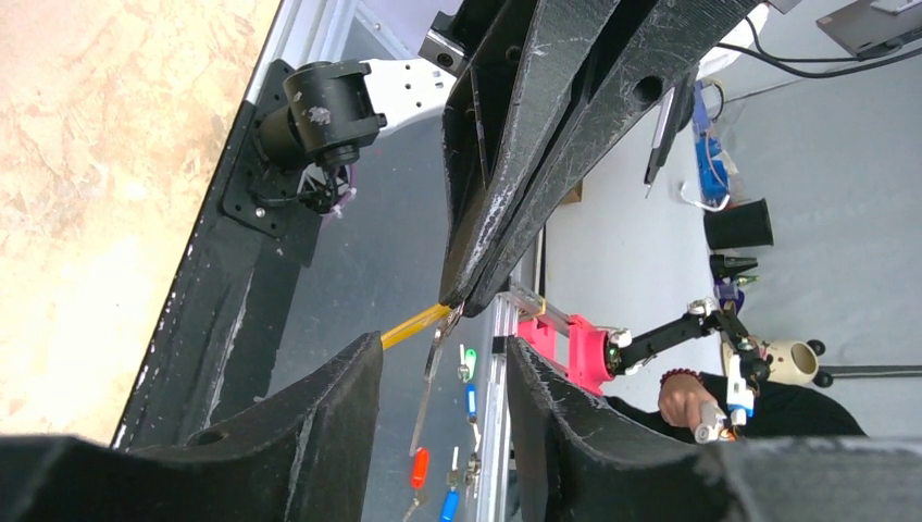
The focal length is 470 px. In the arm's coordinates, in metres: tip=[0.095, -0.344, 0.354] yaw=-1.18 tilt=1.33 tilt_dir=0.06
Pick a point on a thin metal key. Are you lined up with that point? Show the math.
Thin metal key: pixel (443, 331)
Going straight down, the gripper lands at: (75, 383)
Error right in the picture ≈ -0.002 m
Error up in the picture ≈ 0.003 m
Picture right, in the arm's axes = (cos(yaw), sin(yaw)) = (cos(-1.18), sin(-1.18)) = (0.381, -0.925)
Picture up, in the arm's axes = (-sin(yaw), cos(yaw)) = (0.925, 0.381)
Move = error right × picture right + error up × picture up = -0.002 × (0.381, -0.925) + 0.003 × (0.925, 0.381) = (0.002, 0.003) m
New position = tip + move = (0.095, -0.344) + (0.002, 0.003) = (0.097, -0.341) m
Distance to move = √(0.002² + 0.003²) = 0.004 m
Lined up (within 0.02 m)? 0.004 < 0.02, so yes
